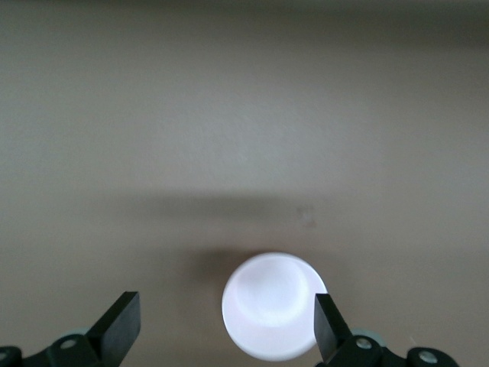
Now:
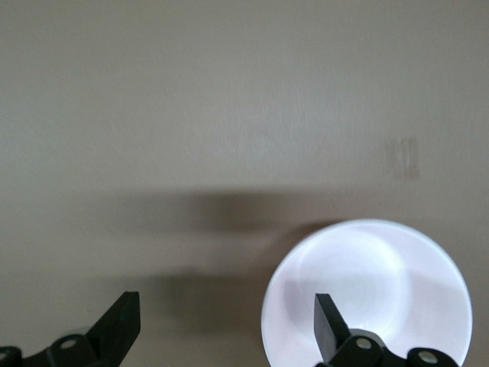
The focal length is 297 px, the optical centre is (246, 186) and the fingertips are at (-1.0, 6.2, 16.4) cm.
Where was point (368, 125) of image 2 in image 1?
[287, 196]
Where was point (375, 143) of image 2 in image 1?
[291, 206]
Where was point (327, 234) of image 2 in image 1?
[263, 259]
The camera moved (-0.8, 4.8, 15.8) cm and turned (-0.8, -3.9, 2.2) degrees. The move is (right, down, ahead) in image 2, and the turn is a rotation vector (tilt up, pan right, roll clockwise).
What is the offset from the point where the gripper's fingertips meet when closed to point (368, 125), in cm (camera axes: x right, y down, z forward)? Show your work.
In image 1: (287, 196)
Lens distortion: small
Corrected for the turn = (287, 196) rotated by (0.8, 3.9, -2.2) degrees = (308, 190)
Shift in y = 190 − 125 = 65 px
Pixels from centre = 190 − 186 = 4 px
Depth = (focal length × move down − pixels from centre × move ahead) / shift = (297 × 4.8 − 4 × 15.8) / 65 = (1425.6 − 63.2) / 65 = 1362.4 / 65 = 21.0 cm
Right of the camera = (x − centre x) × depth / focal length = (368 − 246) × 21.0 / 297 = 8.6 cm
Down from the camera = (y − centre y) × depth / focal length = (125 − 186) × 21.0 / 297 = -4.3 cm
Offset = (right, down, depth) − fingertips = (8.6, -4.3, 21.0) − (-1.0, 6.2, 16.4) = (9.6, -10.5, 4.6) cm
Would closing now pinch that exact spot? no
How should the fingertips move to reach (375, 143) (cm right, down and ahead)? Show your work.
In image 1: (291, 206)
Lens distortion: small
Corrected for the turn = (291, 206) rotated by (0.8, 3.9, -2.2) degrees = (313, 200)
Shift in x = 313 − 375 = -62 px
Pixels from centre = 313 − 246 = 67 px
Depth = (focal length × move right − pixels from centre × move ahead) / shift = (297 × (-0.8) − 67 × 15.8) / (-62) = (-237.6 − 1058.6) / (-62) = -1296.2 / (-62) = 20.9 cm
Right of the camera = (x − centre x) × depth / focal length = (375 − 246) × 20.9 / 297 = 9.1 cm
Down from the camera = (y − centre y) × depth / focal length = (143 − 186) × 20.9 / 297 = -3.0 cm
Offset = (right, down, depth) − fingertips = (9.1, -3.0, 20.9) − (-1.0, 6.2, 16.4) = (10.1, -9.2, 4.5) cm
Would closing now pinch that exact spot? no
